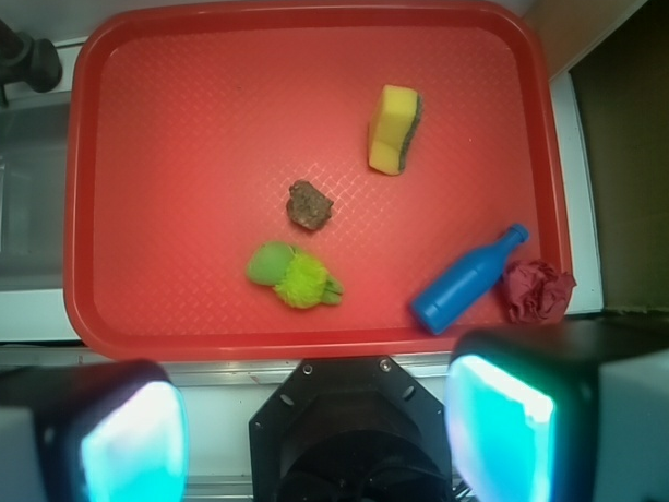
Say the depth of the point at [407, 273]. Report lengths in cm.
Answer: 30.0 centimeters
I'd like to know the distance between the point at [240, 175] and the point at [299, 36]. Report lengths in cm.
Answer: 13.6 centimeters
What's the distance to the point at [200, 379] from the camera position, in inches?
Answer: 11.3 inches
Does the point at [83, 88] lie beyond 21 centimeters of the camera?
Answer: yes
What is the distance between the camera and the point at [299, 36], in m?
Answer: 0.313 meters
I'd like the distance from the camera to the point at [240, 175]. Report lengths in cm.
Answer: 29.9 centimeters
